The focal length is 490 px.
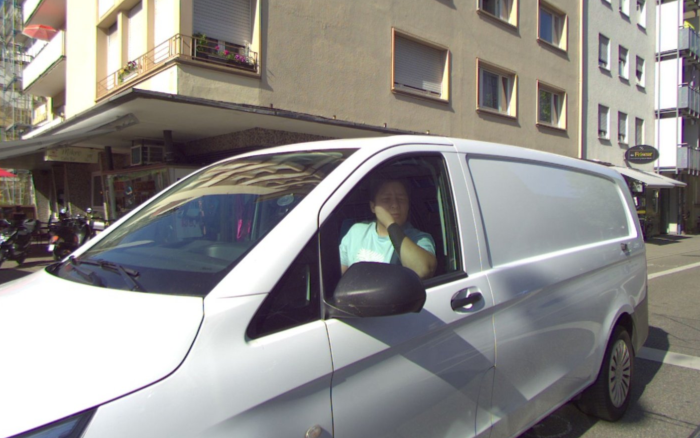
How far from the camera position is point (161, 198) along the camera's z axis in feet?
9.18

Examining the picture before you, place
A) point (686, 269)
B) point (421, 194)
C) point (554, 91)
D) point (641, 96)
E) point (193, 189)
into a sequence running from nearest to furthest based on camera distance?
point (421, 194), point (193, 189), point (686, 269), point (554, 91), point (641, 96)

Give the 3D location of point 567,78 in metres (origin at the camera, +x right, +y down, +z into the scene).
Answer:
(7.80, -4.89, 18.50)

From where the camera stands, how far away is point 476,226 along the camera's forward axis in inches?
98.3

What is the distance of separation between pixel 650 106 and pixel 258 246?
26601 millimetres

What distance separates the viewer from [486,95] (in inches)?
608

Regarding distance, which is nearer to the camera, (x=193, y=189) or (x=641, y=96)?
(x=193, y=189)

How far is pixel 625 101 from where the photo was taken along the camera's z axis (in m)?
22.6

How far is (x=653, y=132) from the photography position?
25.3 meters

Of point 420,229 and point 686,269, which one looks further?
point 686,269

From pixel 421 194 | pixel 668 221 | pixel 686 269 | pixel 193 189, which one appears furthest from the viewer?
pixel 668 221

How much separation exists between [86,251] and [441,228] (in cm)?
178

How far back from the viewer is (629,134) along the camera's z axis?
76.2 ft

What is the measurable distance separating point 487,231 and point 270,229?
1588 millimetres

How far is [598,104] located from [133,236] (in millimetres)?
21403

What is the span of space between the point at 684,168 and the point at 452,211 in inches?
1103

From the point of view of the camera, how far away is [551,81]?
1745 centimetres

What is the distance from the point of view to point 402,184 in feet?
8.28

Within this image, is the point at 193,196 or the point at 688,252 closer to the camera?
the point at 193,196

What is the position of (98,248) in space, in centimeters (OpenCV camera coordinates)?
(-127, 14, 239)

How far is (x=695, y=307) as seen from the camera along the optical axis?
809 cm

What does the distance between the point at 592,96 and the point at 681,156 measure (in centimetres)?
859

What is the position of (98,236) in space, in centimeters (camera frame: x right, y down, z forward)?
(-141, 10, 265)
